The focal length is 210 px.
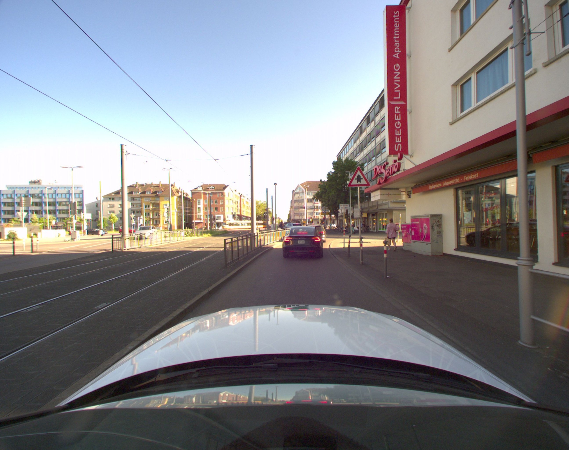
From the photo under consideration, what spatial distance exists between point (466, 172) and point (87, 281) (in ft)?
39.2

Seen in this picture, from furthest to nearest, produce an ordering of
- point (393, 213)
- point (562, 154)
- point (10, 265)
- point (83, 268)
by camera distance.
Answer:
point (393, 213)
point (10, 265)
point (83, 268)
point (562, 154)

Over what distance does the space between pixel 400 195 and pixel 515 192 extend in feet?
32.2

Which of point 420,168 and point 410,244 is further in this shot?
point 410,244

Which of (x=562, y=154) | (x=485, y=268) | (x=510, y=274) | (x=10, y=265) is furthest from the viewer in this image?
(x=10, y=265)

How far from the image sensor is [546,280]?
16.5ft

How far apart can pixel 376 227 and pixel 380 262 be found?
2710 centimetres

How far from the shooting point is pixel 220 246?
14.2 metres

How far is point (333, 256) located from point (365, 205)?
30599mm

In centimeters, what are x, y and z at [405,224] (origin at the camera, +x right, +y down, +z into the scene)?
(604, 6, 1095)

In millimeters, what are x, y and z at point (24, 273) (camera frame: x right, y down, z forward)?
(-8423, 1581, 6800)

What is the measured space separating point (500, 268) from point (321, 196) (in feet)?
116

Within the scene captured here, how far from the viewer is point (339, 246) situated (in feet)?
44.7

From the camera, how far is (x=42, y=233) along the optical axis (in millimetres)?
39705

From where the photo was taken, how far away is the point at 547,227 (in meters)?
5.30

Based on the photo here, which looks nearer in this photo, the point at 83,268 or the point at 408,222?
the point at 83,268

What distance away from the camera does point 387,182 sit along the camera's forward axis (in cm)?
1028

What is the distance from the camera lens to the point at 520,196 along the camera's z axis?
2636 millimetres

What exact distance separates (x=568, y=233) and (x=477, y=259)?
237cm

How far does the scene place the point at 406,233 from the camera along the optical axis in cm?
1098

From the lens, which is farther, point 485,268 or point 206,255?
point 206,255

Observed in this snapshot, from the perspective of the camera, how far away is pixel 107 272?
21.9 ft

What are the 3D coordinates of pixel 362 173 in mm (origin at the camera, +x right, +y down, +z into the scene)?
(2708, -1815, 7765)
